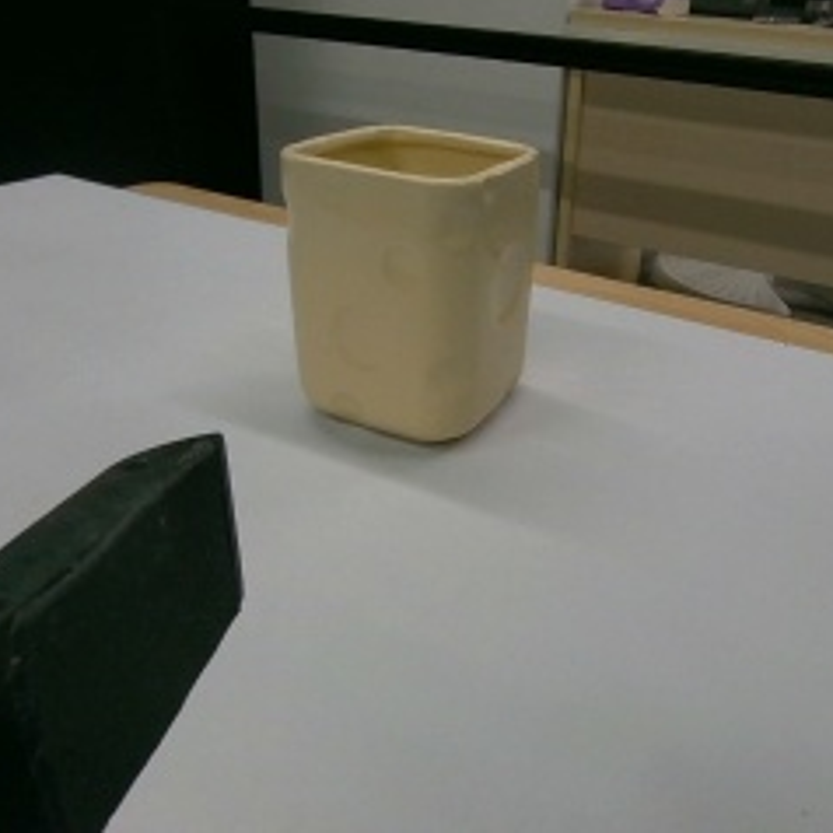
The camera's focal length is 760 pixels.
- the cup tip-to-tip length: 135 millimeters
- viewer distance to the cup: 269 millimeters
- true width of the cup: 95 millimeters
